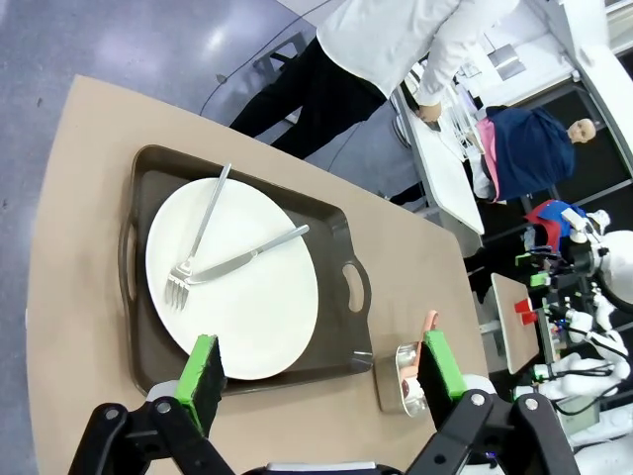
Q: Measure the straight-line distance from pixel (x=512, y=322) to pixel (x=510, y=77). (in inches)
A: Around 129.0 in
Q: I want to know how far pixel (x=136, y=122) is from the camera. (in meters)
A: Around 0.410 m
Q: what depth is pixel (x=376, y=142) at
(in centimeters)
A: Around 314.2 cm
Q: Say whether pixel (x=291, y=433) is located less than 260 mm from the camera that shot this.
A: No
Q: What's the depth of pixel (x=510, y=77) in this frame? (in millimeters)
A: Around 3676 mm
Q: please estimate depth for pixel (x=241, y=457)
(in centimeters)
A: Around 36.0 cm
